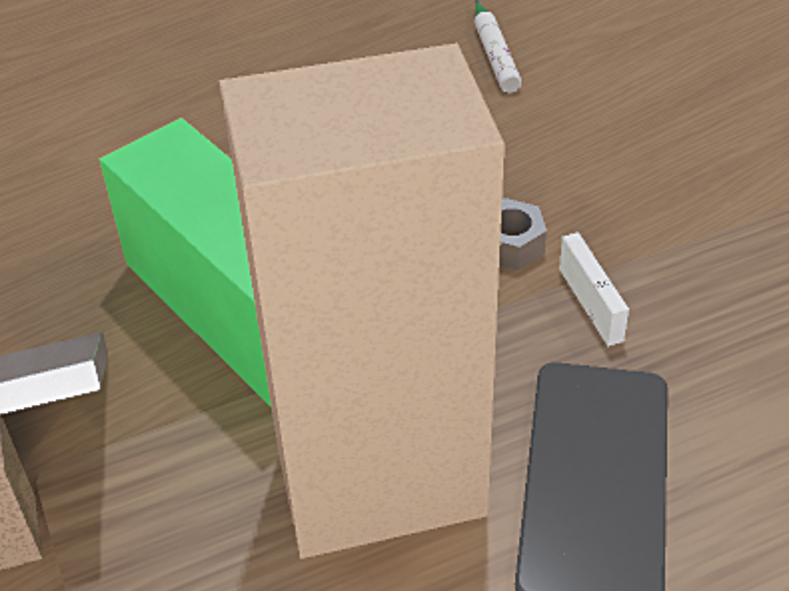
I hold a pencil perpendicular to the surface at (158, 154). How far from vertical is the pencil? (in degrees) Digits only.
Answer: 0
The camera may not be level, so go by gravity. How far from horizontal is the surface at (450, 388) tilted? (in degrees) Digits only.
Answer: 90
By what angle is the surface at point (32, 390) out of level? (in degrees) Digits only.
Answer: 48
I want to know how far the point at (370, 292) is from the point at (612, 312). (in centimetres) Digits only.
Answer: 23.6
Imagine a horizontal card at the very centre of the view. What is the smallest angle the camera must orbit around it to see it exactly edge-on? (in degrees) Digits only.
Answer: 47
